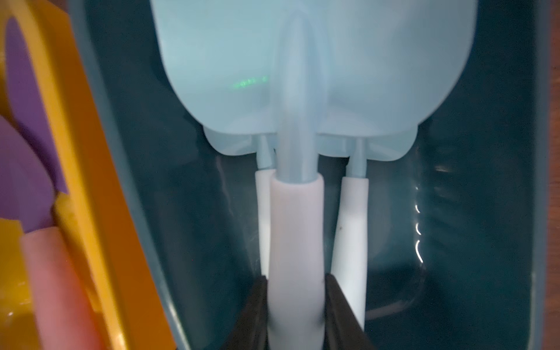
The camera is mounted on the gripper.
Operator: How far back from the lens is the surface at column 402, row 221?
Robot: Approximately 6.0 inches
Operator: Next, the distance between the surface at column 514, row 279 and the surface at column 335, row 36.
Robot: Approximately 5.8 inches
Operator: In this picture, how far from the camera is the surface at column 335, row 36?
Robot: Approximately 2.5 inches
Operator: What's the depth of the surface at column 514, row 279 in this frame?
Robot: Approximately 4.1 inches
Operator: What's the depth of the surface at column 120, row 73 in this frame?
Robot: Approximately 2.8 inches
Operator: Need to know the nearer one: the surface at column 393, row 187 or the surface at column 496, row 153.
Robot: The surface at column 496, row 153
